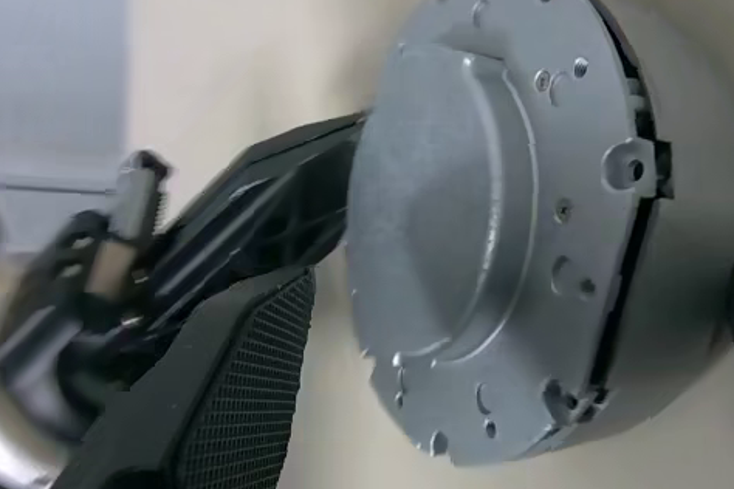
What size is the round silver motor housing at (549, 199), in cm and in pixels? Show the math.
Physical size ≈ 7.9 cm
Opposite edges: (460, 463), (617, 1)
Size in the image = √((617 - 460)² + (463 - 1)²) = 488 px
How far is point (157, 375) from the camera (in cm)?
6.6
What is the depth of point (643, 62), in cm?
8.2
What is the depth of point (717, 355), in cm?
10.0
